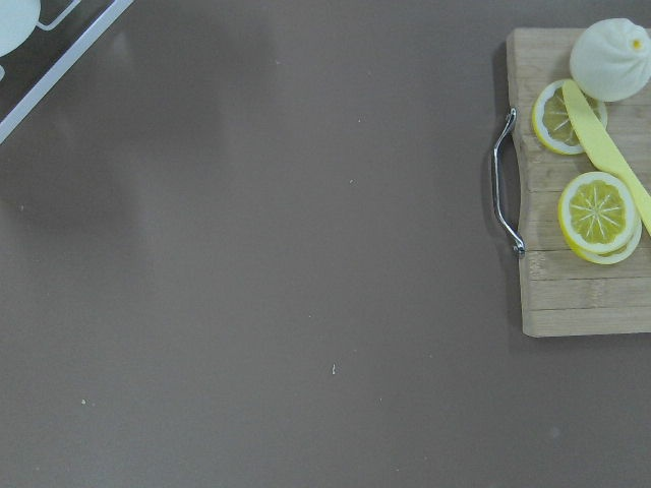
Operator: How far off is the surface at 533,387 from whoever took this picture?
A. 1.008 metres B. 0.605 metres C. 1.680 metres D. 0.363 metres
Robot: D
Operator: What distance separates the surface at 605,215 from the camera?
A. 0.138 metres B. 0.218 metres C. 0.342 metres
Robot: C
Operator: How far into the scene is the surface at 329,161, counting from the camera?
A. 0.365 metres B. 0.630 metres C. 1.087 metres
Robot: A
